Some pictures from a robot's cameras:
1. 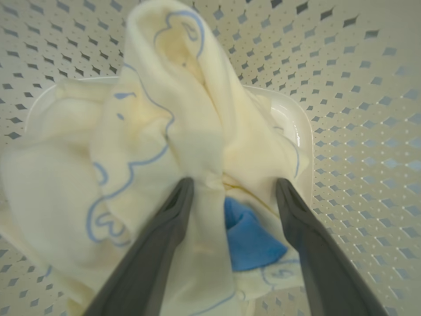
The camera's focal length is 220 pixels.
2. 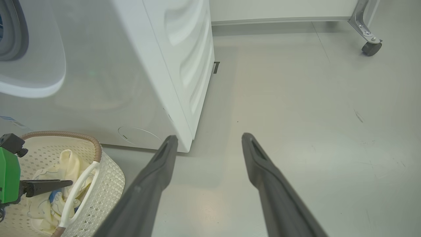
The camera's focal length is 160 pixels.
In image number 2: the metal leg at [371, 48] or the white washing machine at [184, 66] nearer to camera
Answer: the white washing machine
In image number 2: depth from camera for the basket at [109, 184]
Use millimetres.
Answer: 332 millimetres
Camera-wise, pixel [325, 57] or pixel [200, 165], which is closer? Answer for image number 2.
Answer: pixel [200, 165]
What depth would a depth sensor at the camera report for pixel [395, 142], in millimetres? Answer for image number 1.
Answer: 103 millimetres
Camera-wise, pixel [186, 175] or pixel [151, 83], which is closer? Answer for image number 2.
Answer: pixel [151, 83]
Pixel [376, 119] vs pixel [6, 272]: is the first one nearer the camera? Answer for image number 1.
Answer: yes
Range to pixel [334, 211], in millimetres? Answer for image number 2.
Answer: 324 millimetres
